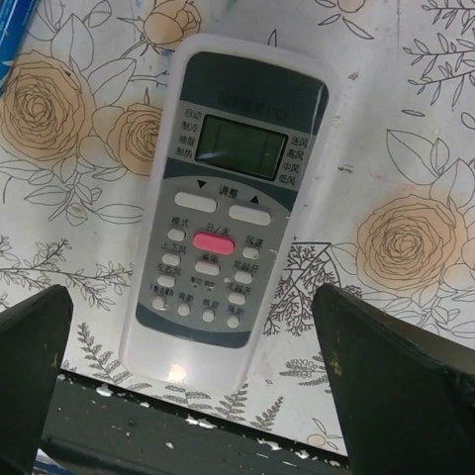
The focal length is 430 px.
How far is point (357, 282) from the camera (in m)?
0.170
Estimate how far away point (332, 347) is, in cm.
13.0
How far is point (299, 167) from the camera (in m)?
0.139
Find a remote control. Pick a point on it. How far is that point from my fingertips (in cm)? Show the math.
Where the fingertips would meet: at (191, 295), depth ≈ 14.9 cm
Remote control: at (249, 99), depth ≈ 13.3 cm
Forward = object depth - fingertip depth = 13.3 - 14.9 = -1.6 cm
Right of the fingertips ≈ 1.8 cm
Down from the fingertips ≈ -6.3 cm
Straight-line distance = sqrt(forward^2 + right^2 + down^2) = sqrt((-1.6)^2 + 1.8^2 + (-6.3)^2) = 6.7 cm
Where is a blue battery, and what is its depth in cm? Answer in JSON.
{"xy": [7, 30], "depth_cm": 14.0}
